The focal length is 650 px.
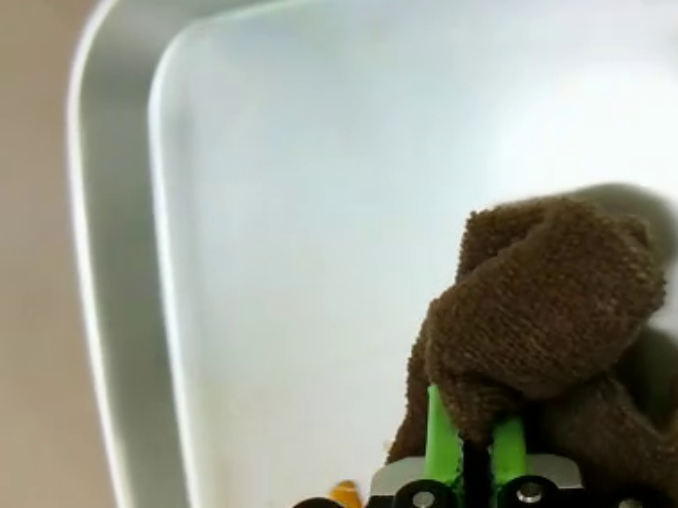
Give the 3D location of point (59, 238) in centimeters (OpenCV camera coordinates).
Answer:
(-12.1, -0.6, 26.6)

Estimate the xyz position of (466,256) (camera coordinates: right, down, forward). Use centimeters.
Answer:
(2.7, 0.1, 13.9)

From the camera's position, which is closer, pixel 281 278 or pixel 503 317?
pixel 503 317

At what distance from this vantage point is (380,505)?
10.3 cm

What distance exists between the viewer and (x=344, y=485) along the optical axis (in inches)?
7.66

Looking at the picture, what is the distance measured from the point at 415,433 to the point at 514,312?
35 mm

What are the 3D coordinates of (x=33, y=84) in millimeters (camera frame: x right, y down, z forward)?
(-137, -75, 263)

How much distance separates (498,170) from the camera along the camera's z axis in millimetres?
152

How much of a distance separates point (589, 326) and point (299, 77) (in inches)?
4.26

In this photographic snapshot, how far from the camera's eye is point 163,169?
220 millimetres

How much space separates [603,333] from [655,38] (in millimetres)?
66

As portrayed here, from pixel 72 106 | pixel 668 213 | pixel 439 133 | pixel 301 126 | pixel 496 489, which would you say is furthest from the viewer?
pixel 72 106

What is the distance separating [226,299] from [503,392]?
0.378 ft

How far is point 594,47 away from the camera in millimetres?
134

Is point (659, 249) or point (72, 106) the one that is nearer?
point (659, 249)

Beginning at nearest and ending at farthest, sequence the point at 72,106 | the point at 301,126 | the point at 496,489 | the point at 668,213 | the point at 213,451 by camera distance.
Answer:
1. the point at 496,489
2. the point at 668,213
3. the point at 301,126
4. the point at 72,106
5. the point at 213,451

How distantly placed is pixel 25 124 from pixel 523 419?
0.251 m

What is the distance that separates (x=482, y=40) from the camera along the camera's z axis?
149 mm

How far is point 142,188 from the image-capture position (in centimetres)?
22.1

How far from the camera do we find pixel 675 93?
0.412 feet

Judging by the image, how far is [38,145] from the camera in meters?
0.266
